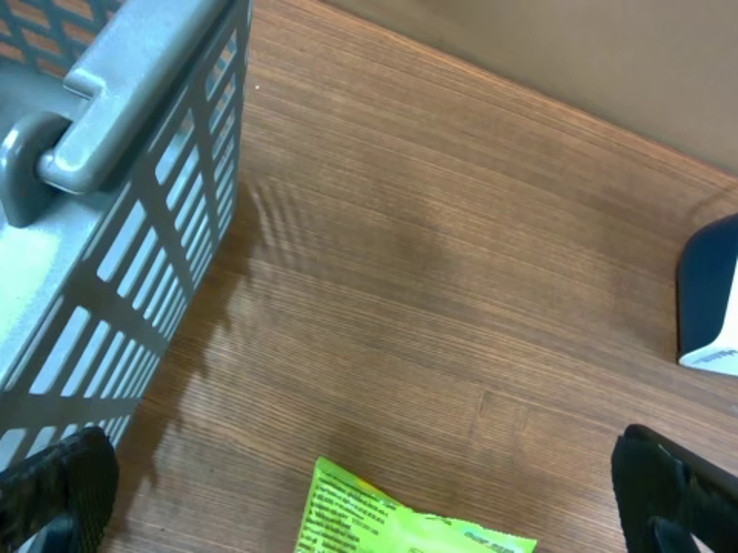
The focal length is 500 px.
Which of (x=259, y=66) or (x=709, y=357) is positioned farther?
(x=259, y=66)

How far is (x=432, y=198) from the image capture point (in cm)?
42.0

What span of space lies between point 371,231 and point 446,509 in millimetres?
214

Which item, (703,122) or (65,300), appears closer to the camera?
(65,300)

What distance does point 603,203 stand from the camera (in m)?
0.447

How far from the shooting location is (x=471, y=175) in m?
0.433

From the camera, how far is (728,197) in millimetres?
471

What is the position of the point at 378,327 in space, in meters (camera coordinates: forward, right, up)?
(0.381, 0.008, -0.039)

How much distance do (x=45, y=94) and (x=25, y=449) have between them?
1.050 feet

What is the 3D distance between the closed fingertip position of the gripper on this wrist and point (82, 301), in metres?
0.095

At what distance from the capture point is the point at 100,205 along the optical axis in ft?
0.408

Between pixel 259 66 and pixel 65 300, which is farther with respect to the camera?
pixel 259 66

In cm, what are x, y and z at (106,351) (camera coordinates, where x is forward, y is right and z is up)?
(19.0, -10.1, -2.9)

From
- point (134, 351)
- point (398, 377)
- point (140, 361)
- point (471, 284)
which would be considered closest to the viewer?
point (134, 351)

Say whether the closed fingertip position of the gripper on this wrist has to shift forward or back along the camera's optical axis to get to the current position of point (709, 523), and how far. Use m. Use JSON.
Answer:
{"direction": "back", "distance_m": 0.026}

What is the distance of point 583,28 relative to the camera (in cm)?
40.0

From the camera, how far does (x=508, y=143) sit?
449 mm

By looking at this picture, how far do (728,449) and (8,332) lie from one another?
0.485 meters

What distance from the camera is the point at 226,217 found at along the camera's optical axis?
0.327m

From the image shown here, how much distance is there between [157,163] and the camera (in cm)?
15.4

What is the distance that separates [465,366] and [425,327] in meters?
0.042

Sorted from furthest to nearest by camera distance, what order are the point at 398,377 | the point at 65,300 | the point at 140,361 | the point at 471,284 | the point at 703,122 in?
the point at 703,122
the point at 471,284
the point at 398,377
the point at 140,361
the point at 65,300

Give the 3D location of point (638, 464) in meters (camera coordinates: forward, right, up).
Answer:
(0.087, 0.047, -0.033)

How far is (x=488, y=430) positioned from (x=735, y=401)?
0.220 m

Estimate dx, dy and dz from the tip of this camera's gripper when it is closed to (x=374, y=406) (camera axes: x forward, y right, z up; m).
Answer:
(0.268, 0.005, -0.060)

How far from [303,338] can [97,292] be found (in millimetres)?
227

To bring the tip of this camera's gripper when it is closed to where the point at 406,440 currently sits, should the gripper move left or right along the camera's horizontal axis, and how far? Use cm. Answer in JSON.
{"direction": "right", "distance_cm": 2.9}
